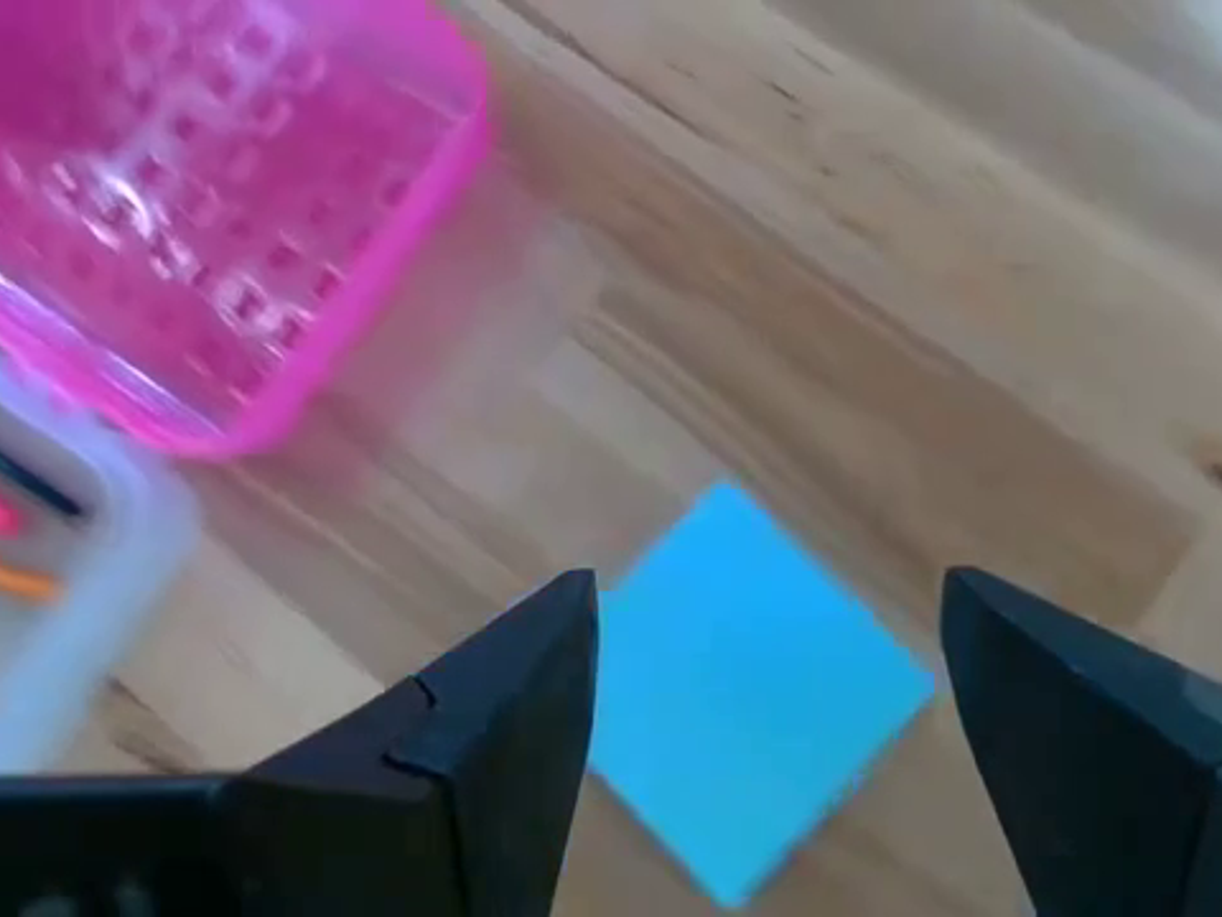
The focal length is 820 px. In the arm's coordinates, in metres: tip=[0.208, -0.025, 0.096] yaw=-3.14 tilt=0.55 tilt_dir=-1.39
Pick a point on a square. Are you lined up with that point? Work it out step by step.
Square: pixel (754, 694)
Going straight down, the gripper lands at: (784, 609)
Gap right in the picture ≈ -0.007 m
Gap up in the picture ≈ -0.022 m
Picture right, in the arm's axes = (cos(yaw), sin(yaw)) = (cos(-3.14), sin(-3.14)) = (-1.000, -0.002)
Picture up, in the arm's axes = (-sin(yaw), cos(yaw)) = (0.002, -1.000)
Move = gap right · picture right + gap up · picture up = -0.007 · (-1.000, -0.002) + (-0.022) · (0.002, -1.000) = (0.007, 0.022) m
Target = tip + move = (0.208, -0.025) + (0.007, 0.022) = (0.215, -0.003) m
Distance to move = √(0.007² + 0.022²) = 0.023 m
Lined up (within 0.02 m)? 0.023 ≥ 0.02, so no
